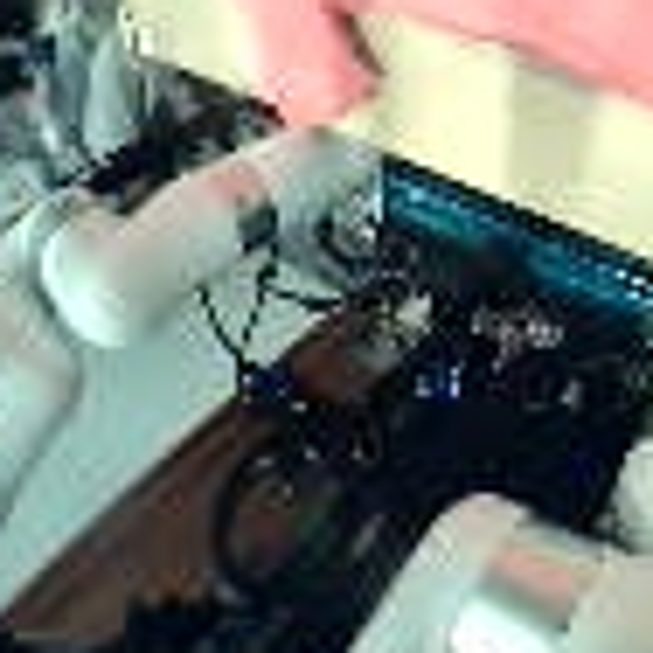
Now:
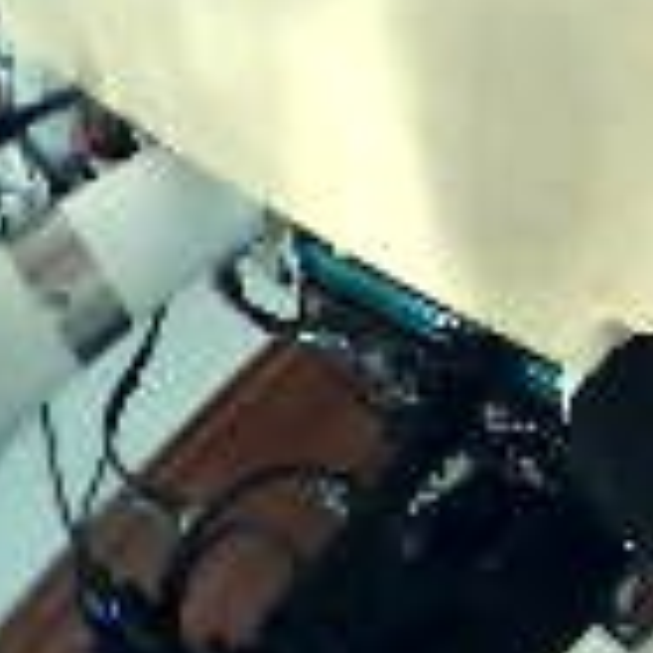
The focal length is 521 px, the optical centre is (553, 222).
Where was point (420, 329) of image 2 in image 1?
[464, 247]
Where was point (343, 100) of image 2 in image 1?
[452, 88]
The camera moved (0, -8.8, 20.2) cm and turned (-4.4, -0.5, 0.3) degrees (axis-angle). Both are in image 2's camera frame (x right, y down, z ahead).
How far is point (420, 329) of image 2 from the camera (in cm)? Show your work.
Same point in image 1: (464, 247)
Lens distortion: small
Without the rotation = (464, 247) rotated by (4.4, 0.5, -0.3) degrees = (469, 207)
Shift in y = 207 - 329 = -122 px
Pixels from centre = 207 - 222 = -15 px
Depth = (focal length · move down - pixels from centre · move ahead) / shift = (521 · (-8.8) - (-15) · 20.2) / (-122) = (-4584.8 - (-303)) / (-122) = -4281.8 / (-122) = 35.1 cm
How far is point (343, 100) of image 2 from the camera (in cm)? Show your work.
Same point in image 1: (452, 88)
Lens distortion: too large to triangulate
Estimated depth ≈ 17.6 cm
